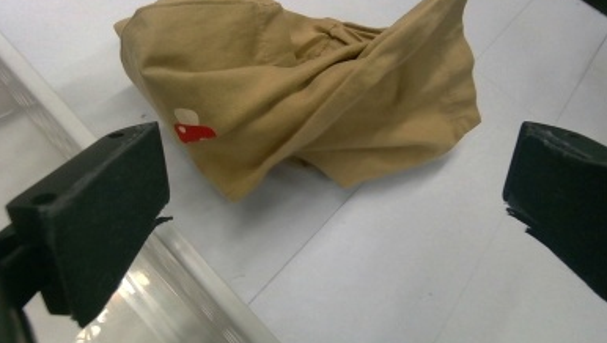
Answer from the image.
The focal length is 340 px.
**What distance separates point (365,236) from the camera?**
0.214 meters

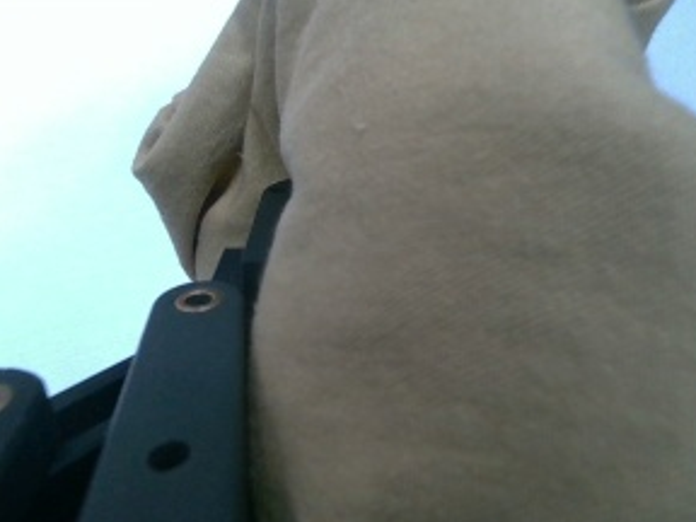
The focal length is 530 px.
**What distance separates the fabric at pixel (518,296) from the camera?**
0.058 meters

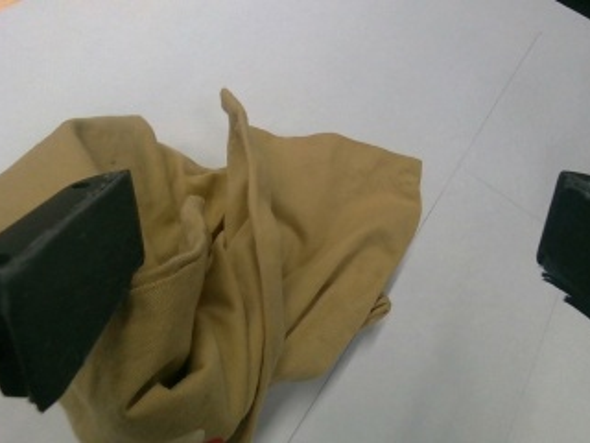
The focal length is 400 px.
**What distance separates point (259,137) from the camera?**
0.245 meters

